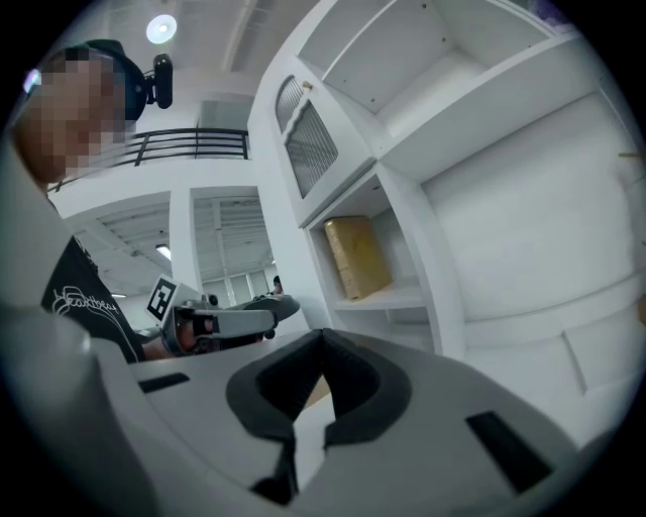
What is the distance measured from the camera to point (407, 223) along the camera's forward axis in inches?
8.65

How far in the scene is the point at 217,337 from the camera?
5.75 inches

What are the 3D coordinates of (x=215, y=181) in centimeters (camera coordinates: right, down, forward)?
(-114.7, -80.2, 131.9)

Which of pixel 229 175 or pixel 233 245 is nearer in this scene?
pixel 229 175

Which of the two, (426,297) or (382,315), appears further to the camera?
(382,315)

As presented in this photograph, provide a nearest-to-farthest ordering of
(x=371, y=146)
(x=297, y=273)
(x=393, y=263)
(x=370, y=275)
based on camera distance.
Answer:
1. (x=371, y=146)
2. (x=370, y=275)
3. (x=393, y=263)
4. (x=297, y=273)

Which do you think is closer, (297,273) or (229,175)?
(297,273)

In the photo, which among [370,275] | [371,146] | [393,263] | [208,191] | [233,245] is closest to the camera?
[371,146]

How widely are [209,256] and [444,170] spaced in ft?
12.694

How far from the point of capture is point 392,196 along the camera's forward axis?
0.229m

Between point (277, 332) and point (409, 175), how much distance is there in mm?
841

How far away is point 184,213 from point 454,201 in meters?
1.827

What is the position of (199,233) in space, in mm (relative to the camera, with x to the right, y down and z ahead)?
(-2012, -375, 2052)

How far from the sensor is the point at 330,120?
0.881 feet

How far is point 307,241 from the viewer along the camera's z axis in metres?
0.462

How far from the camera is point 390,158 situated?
22.9cm

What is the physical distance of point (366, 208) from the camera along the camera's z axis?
40.5cm

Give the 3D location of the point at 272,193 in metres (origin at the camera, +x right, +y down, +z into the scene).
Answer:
(-0.443, -0.543, 1.210)

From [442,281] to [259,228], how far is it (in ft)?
9.888

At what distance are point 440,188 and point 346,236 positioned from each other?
0.296m

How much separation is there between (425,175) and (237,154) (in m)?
2.336

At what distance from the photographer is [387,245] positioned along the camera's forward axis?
1.617 ft

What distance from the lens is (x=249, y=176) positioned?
1.545m
